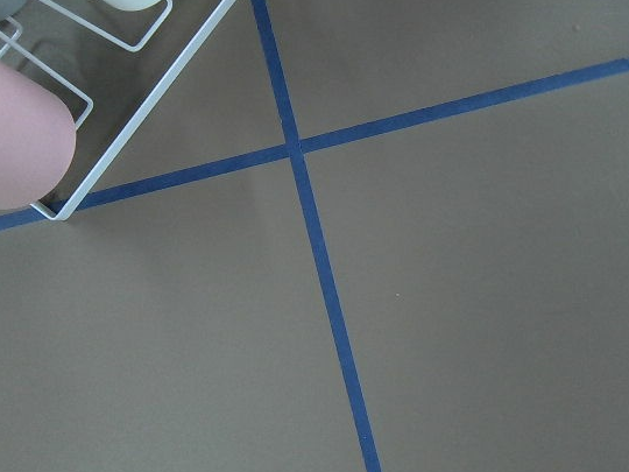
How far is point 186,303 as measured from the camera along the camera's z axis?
38.5 centimetres

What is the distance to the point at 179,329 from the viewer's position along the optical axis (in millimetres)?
386

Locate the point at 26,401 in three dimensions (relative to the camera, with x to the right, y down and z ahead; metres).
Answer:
(-0.206, 0.118, 0.394)

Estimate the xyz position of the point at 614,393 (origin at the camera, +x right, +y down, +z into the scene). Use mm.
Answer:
(205, 108, 366)

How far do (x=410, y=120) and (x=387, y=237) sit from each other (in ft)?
0.270

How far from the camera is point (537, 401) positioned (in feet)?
1.212

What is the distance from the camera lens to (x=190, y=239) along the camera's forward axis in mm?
384

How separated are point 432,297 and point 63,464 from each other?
0.946 ft

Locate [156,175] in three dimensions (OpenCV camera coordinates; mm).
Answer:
(-111, -43, 385)

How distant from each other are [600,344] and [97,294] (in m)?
0.352

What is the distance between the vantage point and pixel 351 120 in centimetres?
37.5

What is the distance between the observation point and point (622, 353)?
1.197 ft

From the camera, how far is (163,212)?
15.17 inches

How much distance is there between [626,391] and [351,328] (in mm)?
193

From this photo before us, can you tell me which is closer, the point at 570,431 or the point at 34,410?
the point at 570,431

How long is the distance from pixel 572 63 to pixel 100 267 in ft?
1.171

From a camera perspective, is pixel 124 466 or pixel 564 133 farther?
pixel 124 466

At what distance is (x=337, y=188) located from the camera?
377mm

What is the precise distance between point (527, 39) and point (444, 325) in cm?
20.5

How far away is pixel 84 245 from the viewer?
0.389 m

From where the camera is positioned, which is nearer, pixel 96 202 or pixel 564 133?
pixel 564 133
